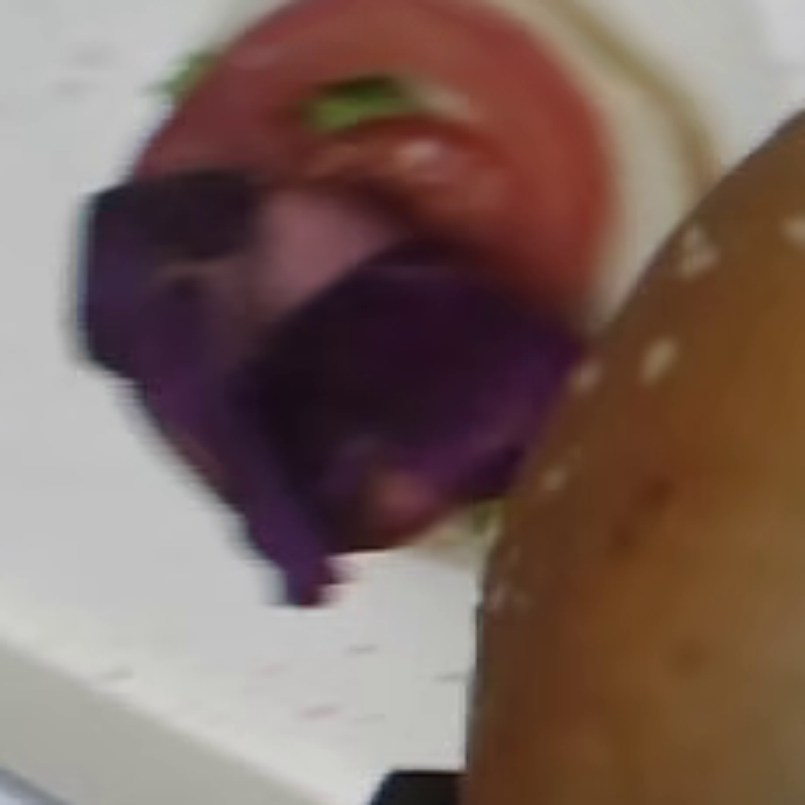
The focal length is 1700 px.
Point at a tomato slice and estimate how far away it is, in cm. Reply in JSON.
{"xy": [505, 173], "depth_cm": 23.0}
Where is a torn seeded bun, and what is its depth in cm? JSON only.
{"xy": [726, 481], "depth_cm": 8.4}
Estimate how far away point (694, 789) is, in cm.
8.3
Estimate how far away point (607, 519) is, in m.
0.087
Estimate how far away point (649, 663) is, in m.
0.083
